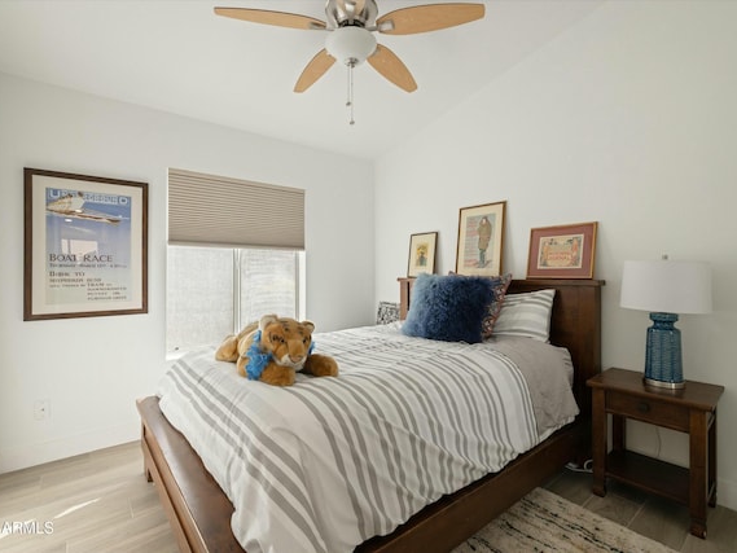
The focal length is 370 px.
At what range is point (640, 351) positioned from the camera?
7.10 feet

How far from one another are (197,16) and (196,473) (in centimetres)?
225

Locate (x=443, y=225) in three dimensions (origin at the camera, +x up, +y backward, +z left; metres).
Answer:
(0.45, -3.32, -0.68)

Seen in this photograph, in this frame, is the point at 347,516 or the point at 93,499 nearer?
the point at 347,516

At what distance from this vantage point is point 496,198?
2.90 meters

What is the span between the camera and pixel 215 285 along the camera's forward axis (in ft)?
10.4

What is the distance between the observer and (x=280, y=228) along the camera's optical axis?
341 centimetres

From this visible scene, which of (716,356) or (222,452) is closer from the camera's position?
(222,452)

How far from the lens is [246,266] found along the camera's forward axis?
10.9ft

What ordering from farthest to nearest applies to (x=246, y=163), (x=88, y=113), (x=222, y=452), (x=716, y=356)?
(x=246, y=163), (x=88, y=113), (x=716, y=356), (x=222, y=452)

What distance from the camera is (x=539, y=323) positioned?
231 cm

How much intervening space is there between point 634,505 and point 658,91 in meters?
2.25

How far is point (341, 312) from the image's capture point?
3780mm

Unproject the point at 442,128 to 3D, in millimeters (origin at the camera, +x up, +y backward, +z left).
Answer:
(1324, -3316, -665)

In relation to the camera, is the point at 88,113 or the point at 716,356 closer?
the point at 716,356

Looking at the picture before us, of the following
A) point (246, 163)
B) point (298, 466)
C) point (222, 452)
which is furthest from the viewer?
point (246, 163)

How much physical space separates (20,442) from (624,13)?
14.8ft

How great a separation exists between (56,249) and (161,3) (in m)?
1.63

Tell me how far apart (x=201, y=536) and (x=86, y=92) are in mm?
2817

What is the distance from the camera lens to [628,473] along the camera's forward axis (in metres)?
1.92

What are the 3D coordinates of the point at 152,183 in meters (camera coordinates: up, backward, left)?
(0.69, -2.76, 1.59)

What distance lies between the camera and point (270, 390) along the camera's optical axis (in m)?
1.34

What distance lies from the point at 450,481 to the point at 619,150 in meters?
2.12
